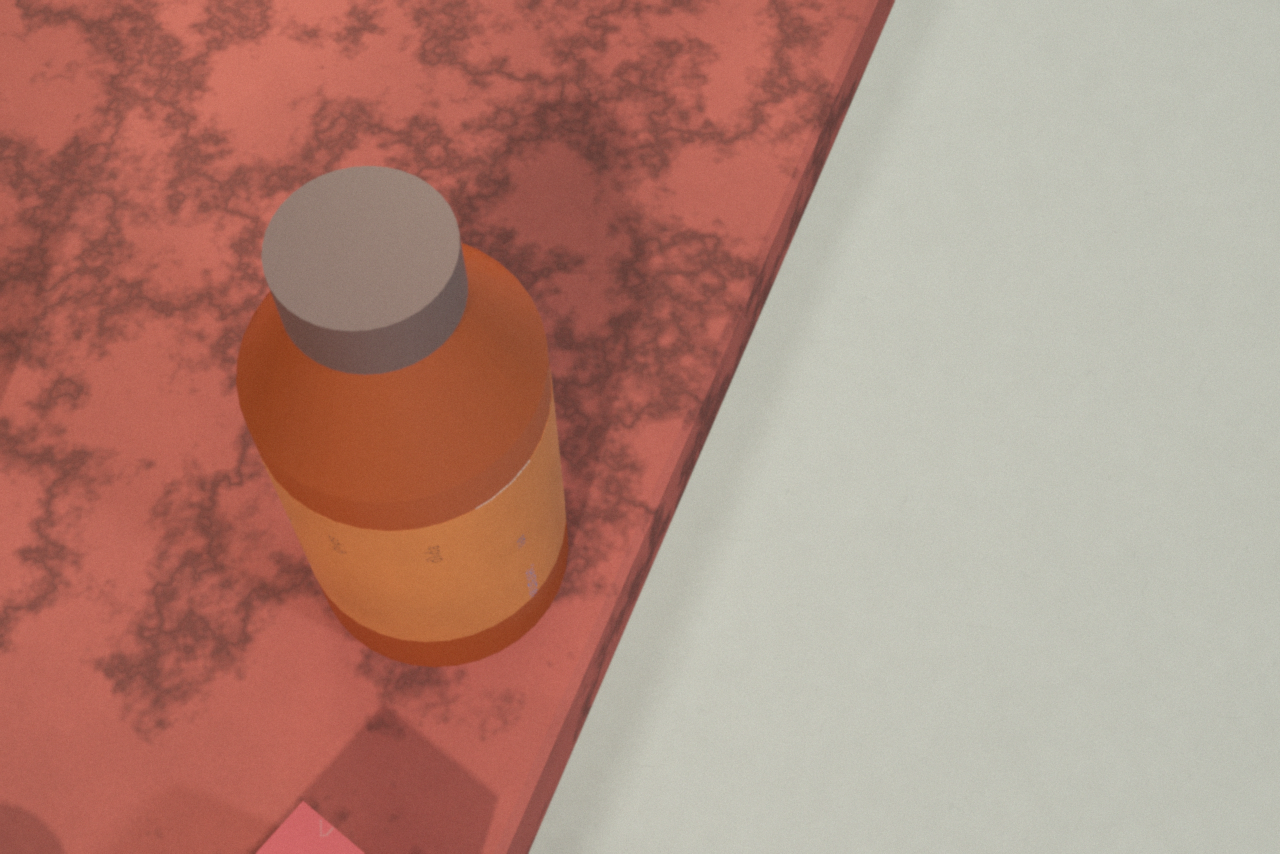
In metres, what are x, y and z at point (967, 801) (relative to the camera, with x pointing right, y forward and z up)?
(0.228, 1.162, -0.260)

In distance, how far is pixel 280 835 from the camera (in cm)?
29.0

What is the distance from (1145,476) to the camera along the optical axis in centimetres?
127.8

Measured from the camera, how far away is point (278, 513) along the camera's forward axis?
0.358m

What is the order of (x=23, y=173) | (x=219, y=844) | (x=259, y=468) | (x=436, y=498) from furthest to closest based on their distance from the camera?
(x=23, y=173) > (x=259, y=468) > (x=219, y=844) > (x=436, y=498)

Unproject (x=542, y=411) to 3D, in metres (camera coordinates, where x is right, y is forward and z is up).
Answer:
(-0.017, 0.285, 0.003)

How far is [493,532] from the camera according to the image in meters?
0.295

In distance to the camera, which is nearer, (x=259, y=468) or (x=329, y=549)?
(x=329, y=549)

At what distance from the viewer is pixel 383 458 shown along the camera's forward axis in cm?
26.7

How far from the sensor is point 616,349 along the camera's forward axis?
14.82 inches

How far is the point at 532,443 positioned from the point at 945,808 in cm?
94.1

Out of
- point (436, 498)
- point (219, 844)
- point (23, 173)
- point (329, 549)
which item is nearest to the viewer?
point (436, 498)

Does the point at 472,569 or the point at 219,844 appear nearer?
the point at 472,569

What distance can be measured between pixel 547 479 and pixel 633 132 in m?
0.130

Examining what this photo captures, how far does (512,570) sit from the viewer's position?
314 mm

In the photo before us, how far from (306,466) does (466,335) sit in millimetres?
34

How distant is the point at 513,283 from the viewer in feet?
0.942

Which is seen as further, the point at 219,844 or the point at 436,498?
the point at 219,844

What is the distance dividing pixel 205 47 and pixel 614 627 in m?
0.182

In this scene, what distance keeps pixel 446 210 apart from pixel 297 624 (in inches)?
4.87

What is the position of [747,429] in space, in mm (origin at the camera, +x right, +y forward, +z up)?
(84, 1299, -2)

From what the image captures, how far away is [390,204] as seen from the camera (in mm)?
257

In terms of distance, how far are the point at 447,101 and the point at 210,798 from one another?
0.580ft
